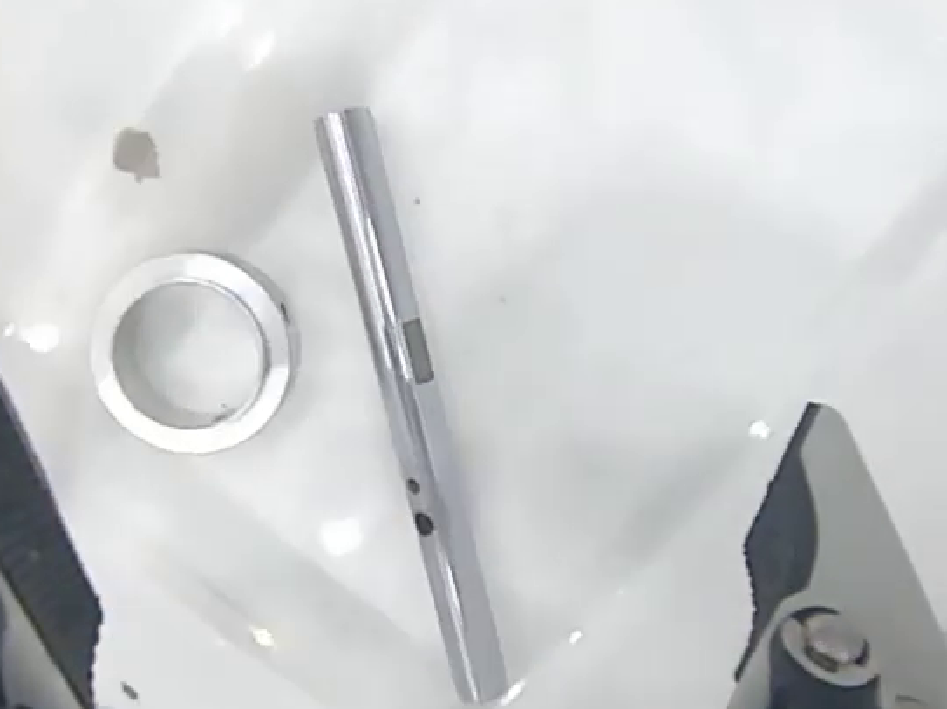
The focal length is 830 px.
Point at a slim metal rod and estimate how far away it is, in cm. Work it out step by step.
Pixel: (405, 403)
Endpoints: (340, 111), (489, 704)
Apparent size = √((489 − 340)² + (704 − 111)²) = 611 px
Real size ≈ 15.7 cm
Distance = focal length × real size ÷ apparent size = 830 × 15.7 ÷ 611 = 21.3 cm
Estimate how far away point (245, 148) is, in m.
0.204
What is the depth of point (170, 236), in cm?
20.8
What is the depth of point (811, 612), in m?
0.086
